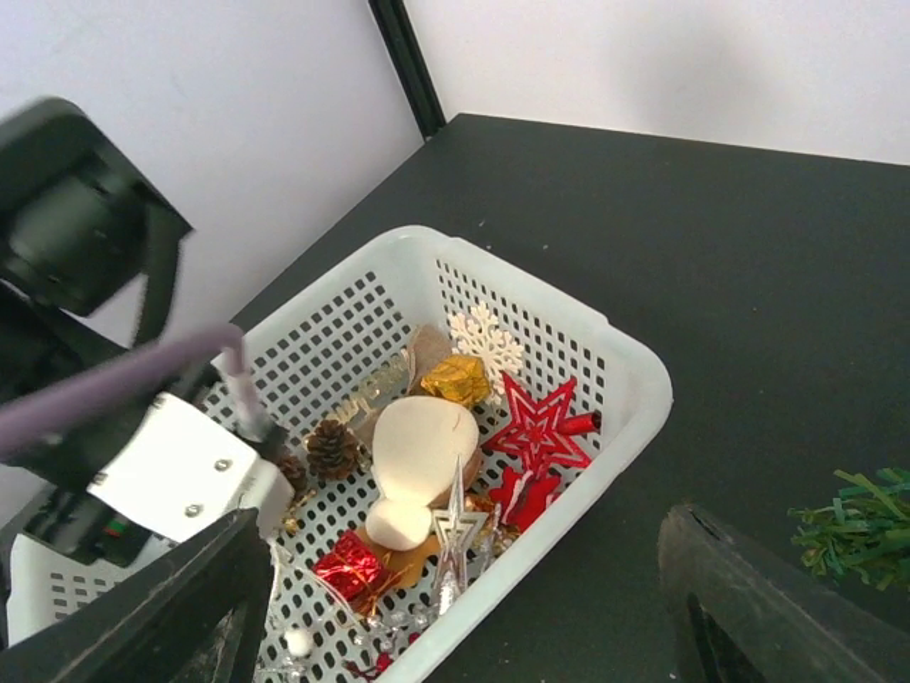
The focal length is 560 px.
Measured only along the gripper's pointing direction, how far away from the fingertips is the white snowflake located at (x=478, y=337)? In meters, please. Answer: ~0.293 meters
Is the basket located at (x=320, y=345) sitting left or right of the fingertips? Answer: Left
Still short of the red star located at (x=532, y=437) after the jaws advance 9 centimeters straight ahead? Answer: Yes
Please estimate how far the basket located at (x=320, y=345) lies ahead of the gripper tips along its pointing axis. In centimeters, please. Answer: ~31.0 centimeters
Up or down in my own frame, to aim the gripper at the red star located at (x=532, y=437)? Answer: Down
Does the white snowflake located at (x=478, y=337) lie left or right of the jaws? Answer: Right
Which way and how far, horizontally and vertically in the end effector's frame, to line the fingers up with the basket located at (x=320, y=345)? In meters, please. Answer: Left: 0.107 meters and down: 0.116 meters
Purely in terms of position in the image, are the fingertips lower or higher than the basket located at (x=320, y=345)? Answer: Lower
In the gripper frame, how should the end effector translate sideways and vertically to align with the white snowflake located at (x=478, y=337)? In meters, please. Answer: Right: 0.013 meters and down: 0.101 meters
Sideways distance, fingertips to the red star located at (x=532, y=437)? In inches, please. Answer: Right: 1.9 inches
